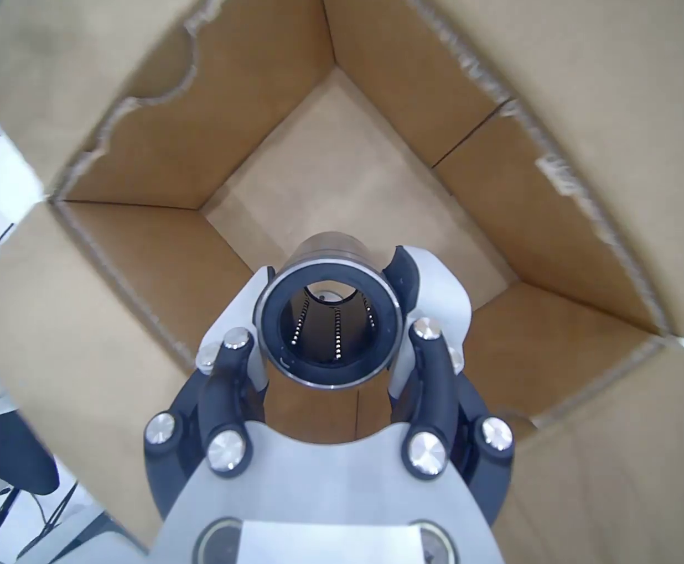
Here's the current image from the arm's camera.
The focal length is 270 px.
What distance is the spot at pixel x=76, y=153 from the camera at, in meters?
approx. 0.142 m
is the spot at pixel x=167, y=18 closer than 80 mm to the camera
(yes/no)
no
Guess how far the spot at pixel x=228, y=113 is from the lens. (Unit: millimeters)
approx. 196 mm
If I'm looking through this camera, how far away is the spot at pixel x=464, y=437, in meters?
approx. 0.073 m
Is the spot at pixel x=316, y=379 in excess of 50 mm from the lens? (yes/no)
yes
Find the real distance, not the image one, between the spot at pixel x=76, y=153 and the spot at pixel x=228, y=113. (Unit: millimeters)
approx. 105 mm
